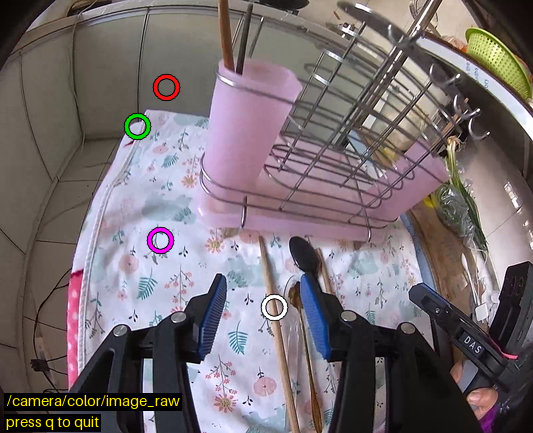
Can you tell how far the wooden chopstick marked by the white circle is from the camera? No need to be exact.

0.20 m

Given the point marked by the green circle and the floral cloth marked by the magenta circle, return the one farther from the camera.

The point marked by the green circle

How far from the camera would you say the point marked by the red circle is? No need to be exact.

0.69 m

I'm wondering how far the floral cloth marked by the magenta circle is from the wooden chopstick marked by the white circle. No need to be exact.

0.14 m

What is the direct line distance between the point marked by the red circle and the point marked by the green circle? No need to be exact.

0.67 m

